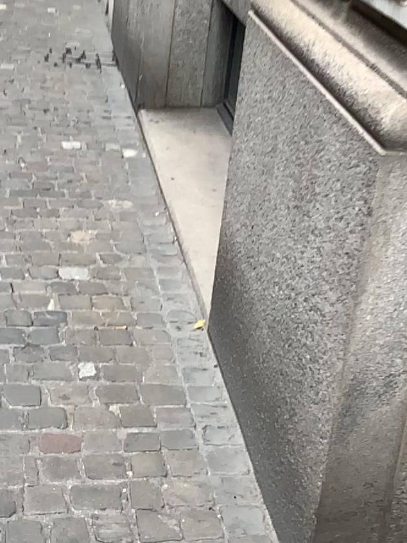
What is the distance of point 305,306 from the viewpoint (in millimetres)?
1948

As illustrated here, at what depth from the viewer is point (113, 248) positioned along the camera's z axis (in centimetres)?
338

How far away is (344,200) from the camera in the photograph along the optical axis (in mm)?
1843

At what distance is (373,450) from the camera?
187cm

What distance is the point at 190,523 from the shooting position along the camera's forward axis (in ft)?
7.15

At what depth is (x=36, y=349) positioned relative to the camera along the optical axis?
108 inches

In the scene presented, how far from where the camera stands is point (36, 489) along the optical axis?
2.23m

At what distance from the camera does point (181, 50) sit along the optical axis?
15.5 ft

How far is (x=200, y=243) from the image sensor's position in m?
3.50
